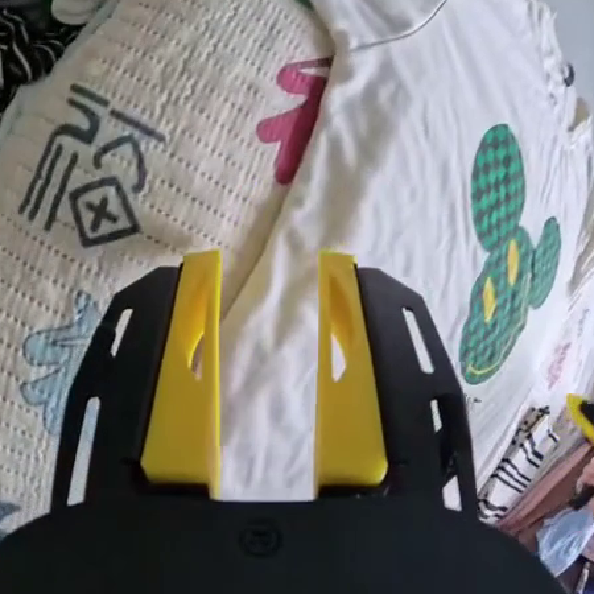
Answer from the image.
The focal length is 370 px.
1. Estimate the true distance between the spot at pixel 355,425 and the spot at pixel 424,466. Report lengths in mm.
16 mm.
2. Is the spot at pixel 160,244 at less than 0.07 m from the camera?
No.
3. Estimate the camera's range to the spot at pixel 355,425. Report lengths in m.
0.074 m.
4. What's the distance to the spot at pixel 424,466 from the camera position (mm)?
67 mm.
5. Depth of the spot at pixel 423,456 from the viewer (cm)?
6.9 cm.
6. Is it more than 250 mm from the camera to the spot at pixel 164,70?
No.
